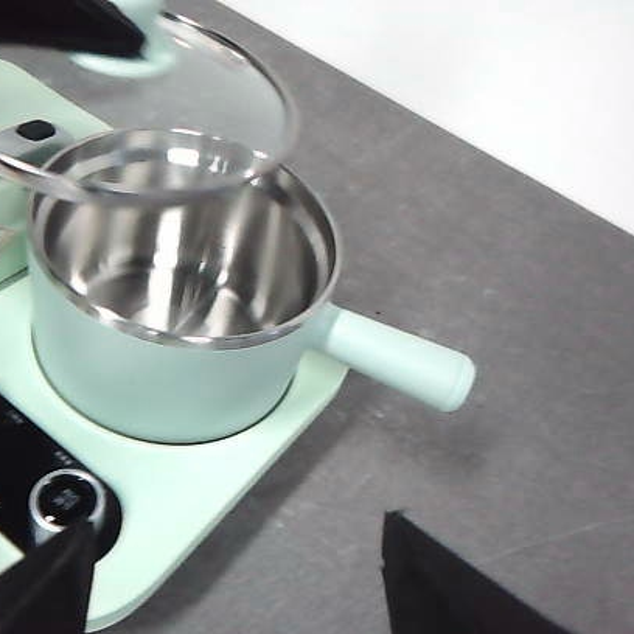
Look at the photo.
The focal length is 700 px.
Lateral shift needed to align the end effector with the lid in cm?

left by 3.3

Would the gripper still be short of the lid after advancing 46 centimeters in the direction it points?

No.

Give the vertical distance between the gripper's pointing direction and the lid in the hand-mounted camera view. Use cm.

up by 8.2

